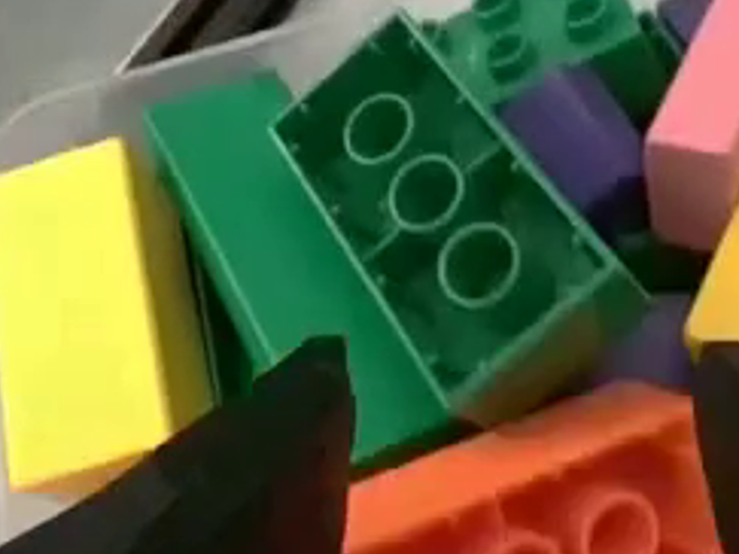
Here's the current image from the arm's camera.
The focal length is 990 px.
Estimate how far from the lens the spot at (445,211) is.
16.2 cm
Between the spot at (691,251) and the orange block located at (536,549), which is nearer the lens?
the orange block located at (536,549)
Would the big green block located at (445,245) be more than 7 cm from the camera in this shot? Write 1 for yes and 0 for no.
1
Tell me the distance from the camera to the spot at (728,196).
15.1 cm
What is the direct line distance between the spot at (174,348) and the yellow block located at (83,312)?
1.7 cm
Between the spot at (734,436) and the spot at (548,156), how much farther out is the latter?
7.3 cm
Camera-to-yellow block located at (83,312) range?
17.7 cm
